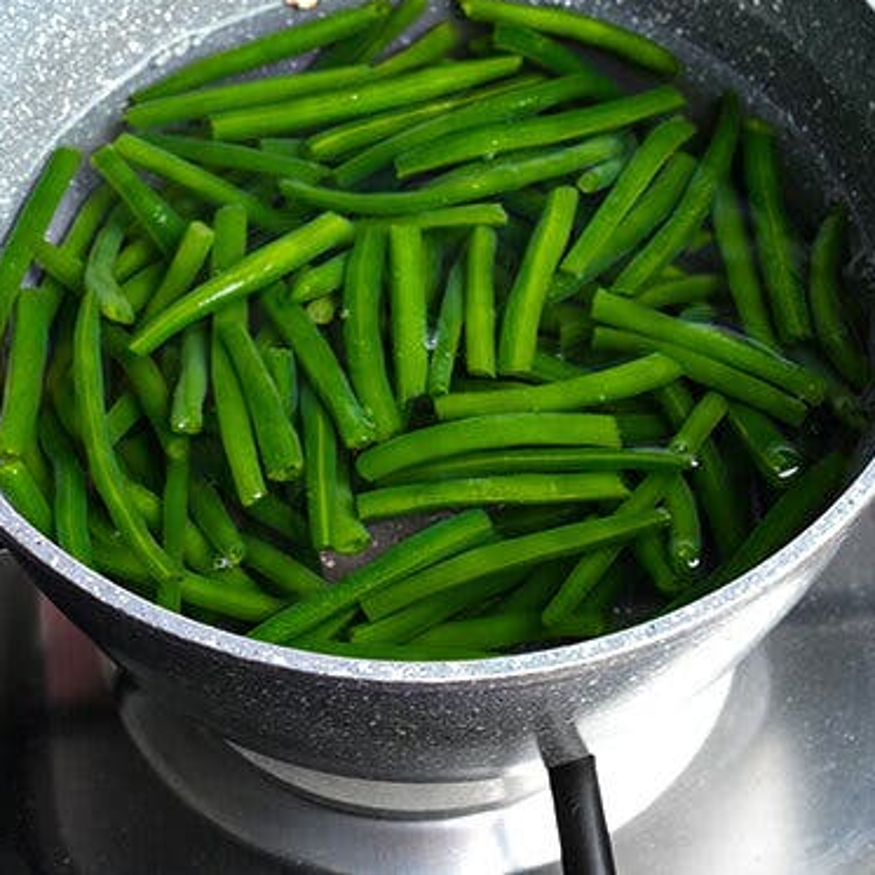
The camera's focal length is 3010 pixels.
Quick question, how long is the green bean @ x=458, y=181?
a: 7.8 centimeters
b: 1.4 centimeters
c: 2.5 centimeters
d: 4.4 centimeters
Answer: a
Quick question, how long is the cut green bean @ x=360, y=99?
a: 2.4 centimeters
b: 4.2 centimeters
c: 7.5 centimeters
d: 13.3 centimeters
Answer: c
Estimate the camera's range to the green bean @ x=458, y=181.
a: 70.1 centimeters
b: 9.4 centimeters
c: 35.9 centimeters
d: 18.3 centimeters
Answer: a
